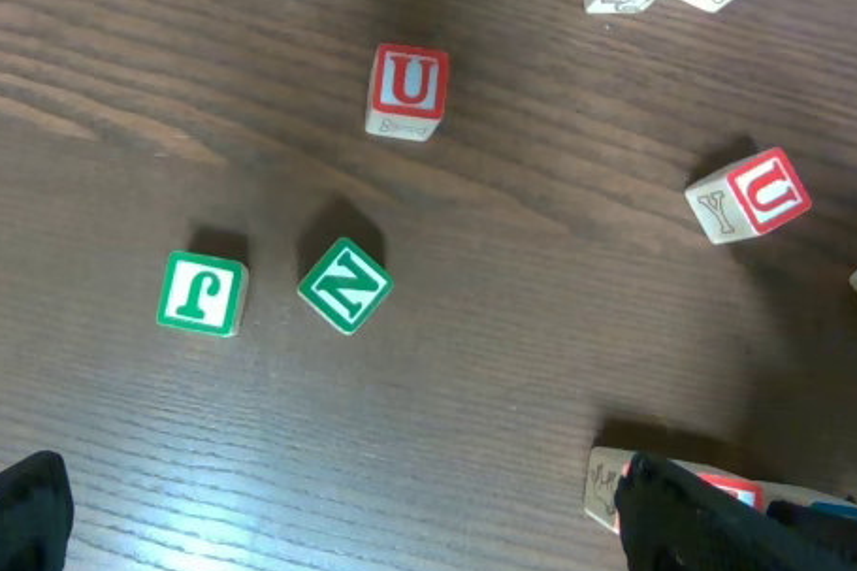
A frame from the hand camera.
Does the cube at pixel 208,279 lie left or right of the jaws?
left
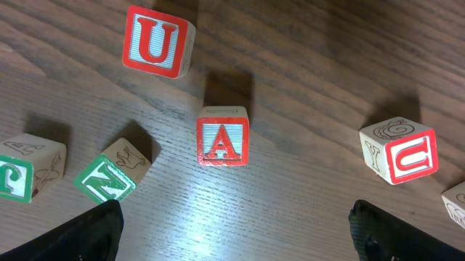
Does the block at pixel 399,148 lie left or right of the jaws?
right
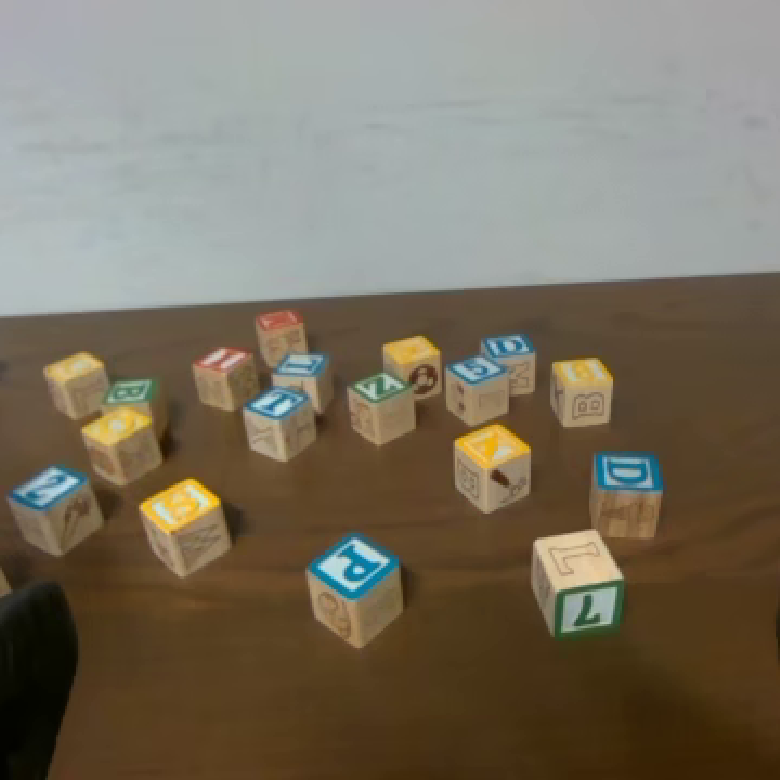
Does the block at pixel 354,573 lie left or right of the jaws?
left
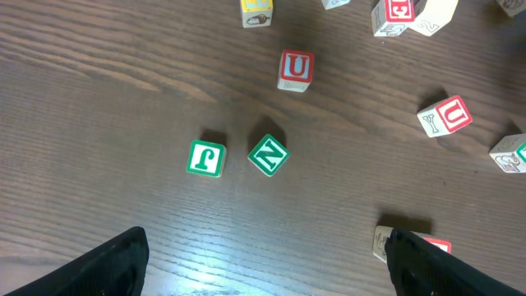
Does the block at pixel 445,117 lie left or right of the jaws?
right
